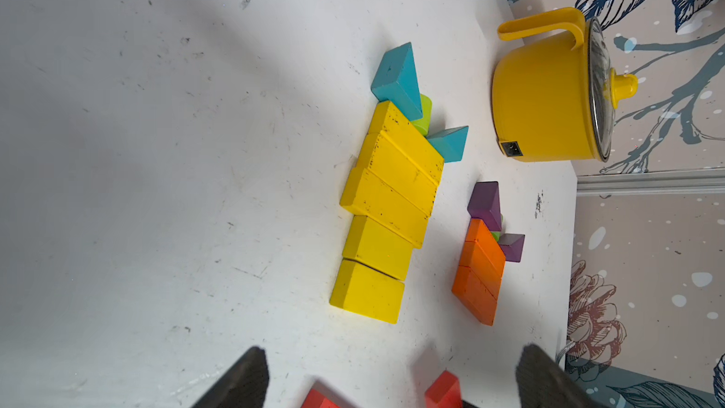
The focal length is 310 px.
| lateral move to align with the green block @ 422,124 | Right by 0.029 m |
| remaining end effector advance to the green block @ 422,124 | 0.213 m |
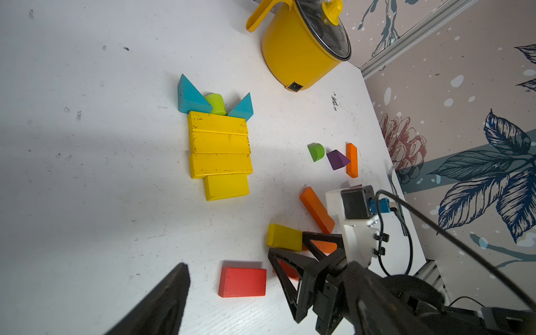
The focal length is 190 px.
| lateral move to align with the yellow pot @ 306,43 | Right by 0.072 m |
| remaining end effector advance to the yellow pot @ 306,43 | 0.339 m |
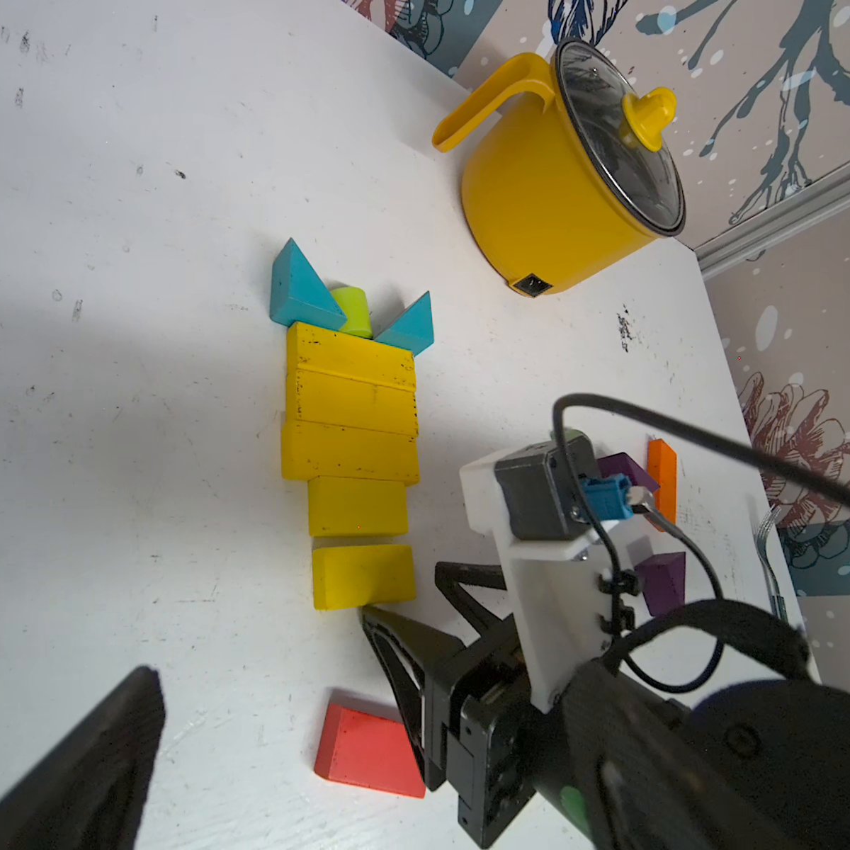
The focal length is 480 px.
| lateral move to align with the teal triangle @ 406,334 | Right by 0.029 m |
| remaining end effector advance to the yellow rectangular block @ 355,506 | 0.162 m |
